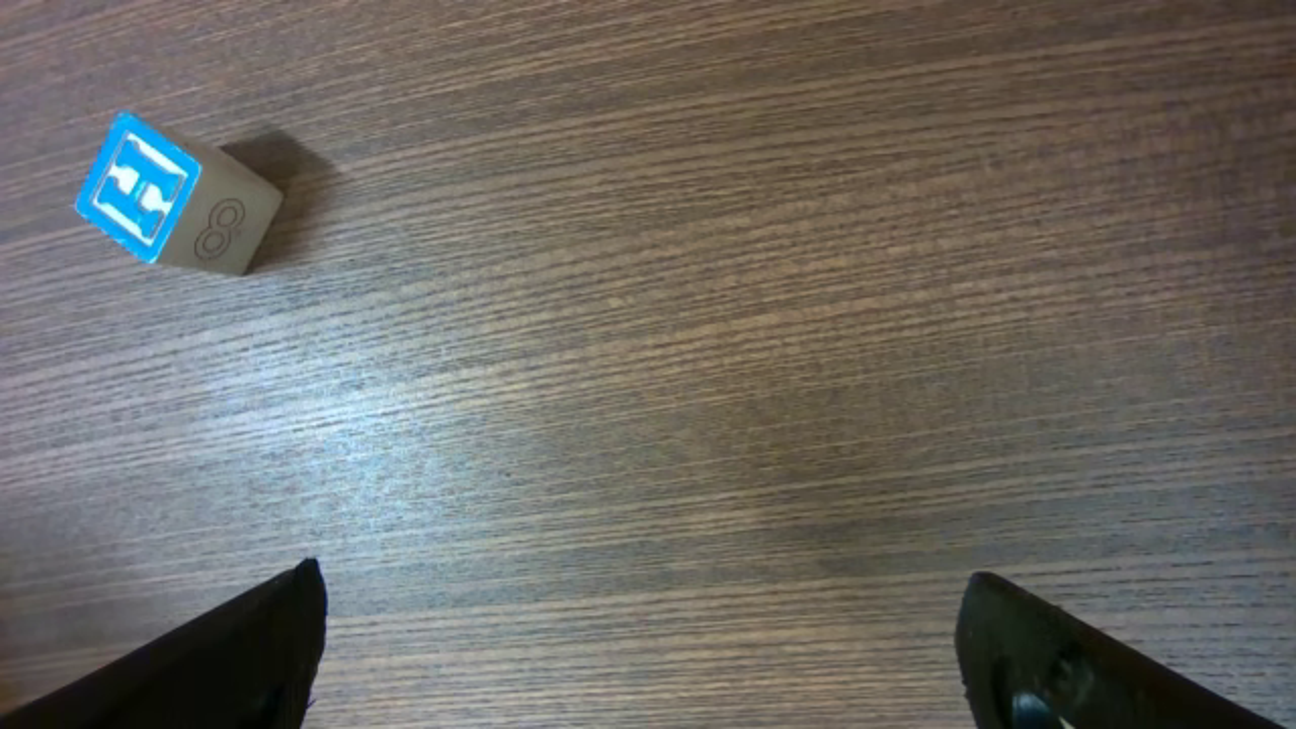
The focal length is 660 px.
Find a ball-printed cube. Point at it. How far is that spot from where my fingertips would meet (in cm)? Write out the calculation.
Where the fingertips would meet: at (640, 603), depth ≈ 9.5 cm
Ball-printed cube: at (173, 199), depth ≈ 17.3 cm
Forward = object depth − fingertip depth = 17.3 − 9.5 = 7.8 cm
Right of the fingertips ≈ -12.4 cm
Down from the fingertips ≈ -7.8 cm
Straight-line distance = √(forward² + right² + down²) = √(7.8² + (-12.4)² + (-7.8)²) = 16.6 cm
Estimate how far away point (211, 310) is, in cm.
20.3
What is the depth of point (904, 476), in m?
0.168
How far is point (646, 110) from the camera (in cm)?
17.9
